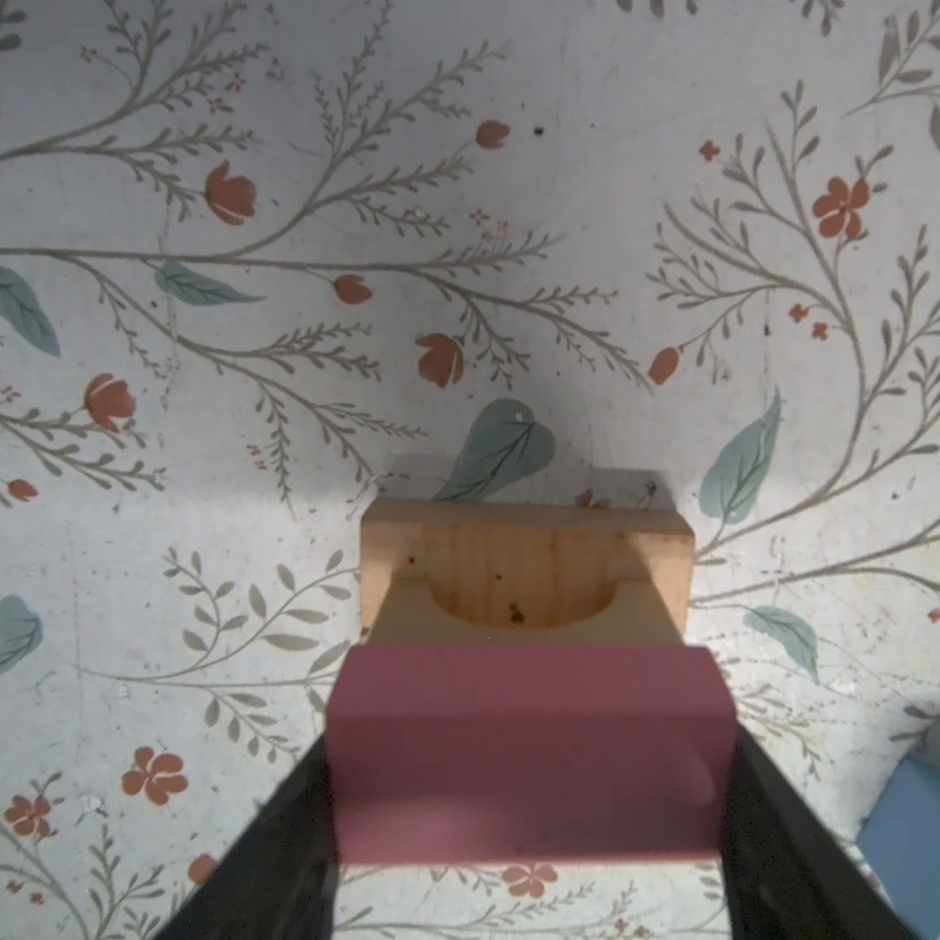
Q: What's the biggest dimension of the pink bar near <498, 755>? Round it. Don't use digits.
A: Six centimetres
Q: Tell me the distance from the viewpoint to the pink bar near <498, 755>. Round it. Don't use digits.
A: Eight centimetres
